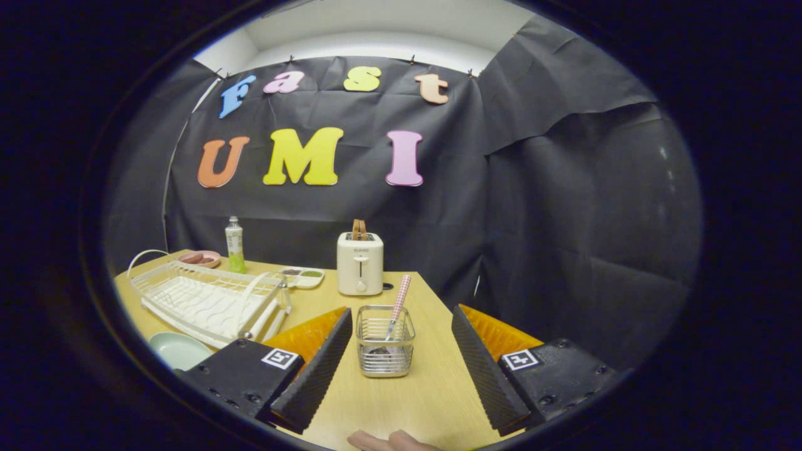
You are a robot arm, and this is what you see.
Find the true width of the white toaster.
120 mm
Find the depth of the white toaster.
503 mm
